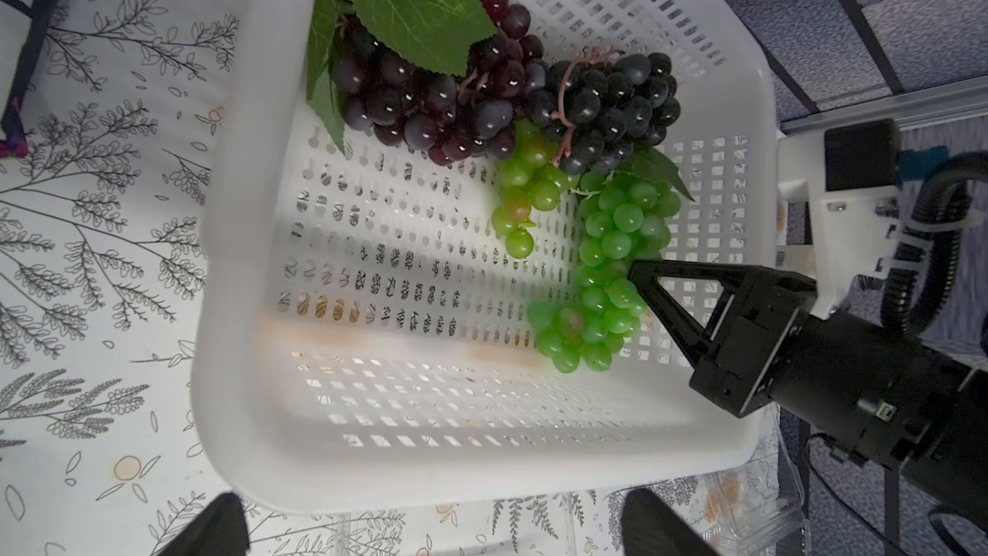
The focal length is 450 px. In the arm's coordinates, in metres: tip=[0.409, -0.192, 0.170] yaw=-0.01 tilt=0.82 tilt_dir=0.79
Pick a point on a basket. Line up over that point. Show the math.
Basket: pixel (237, 203)
Spot straight below the gripper: (333, 450)
Offset right in the picture ≈ -0.030 m
Offset up in the picture ≈ 0.065 m
Picture right, in the arm's axes = (cos(yaw), sin(yaw)) = (cos(-0.01), sin(-0.01)) = (1.000, -0.010)
Picture up, in the arm's axes = (-sin(yaw), cos(yaw)) = (0.010, 1.000)
Move = offset right * picture right + offset up * picture up = -0.030 * (1.000, -0.010) + 0.065 * (0.010, 1.000) = (-0.029, 0.065) m
Goal = tip + move = (0.409, -0.192) + (-0.029, 0.065) = (0.380, -0.127) m
Length of the move = sqrt((-0.029)^2 + 0.065^2) = 0.071 m
Lined up before moving (within 0.02 m)? 0.071 >= 0.02, so no
